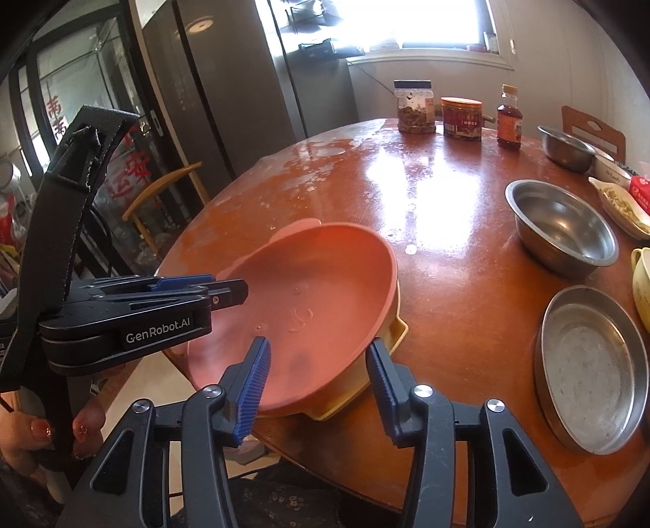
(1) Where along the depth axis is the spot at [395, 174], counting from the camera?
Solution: Around 34.4 cm
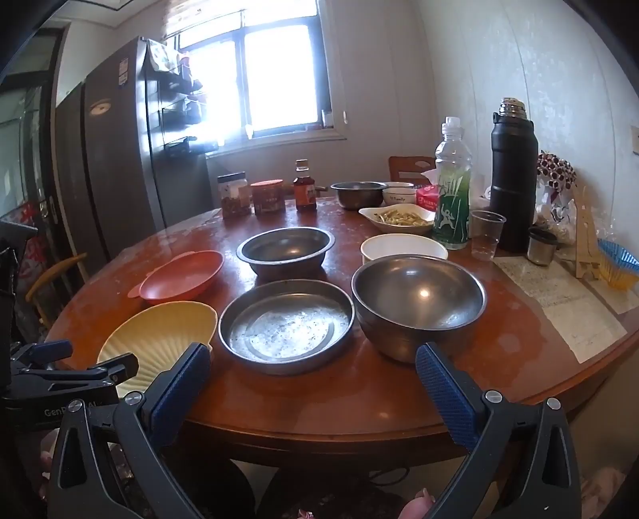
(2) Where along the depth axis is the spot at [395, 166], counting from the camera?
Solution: Around 123.0 cm
